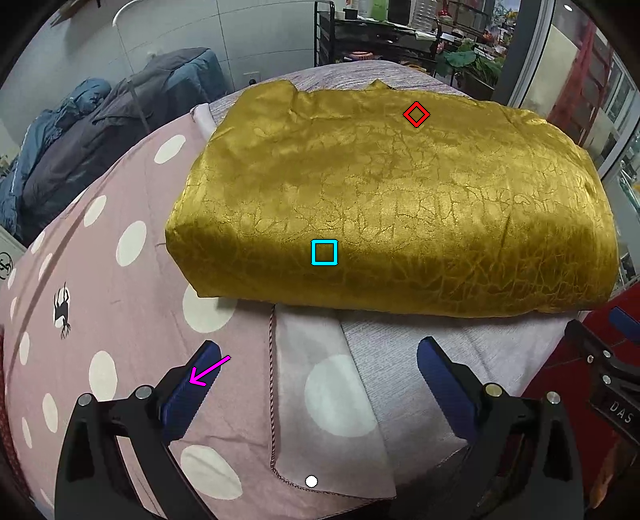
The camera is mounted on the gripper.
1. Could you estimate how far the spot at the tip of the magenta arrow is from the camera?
about 8.1 cm
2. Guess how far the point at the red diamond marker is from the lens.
about 18.7 cm
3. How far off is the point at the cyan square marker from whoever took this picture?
about 15.3 cm
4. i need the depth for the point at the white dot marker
about 15.6 cm
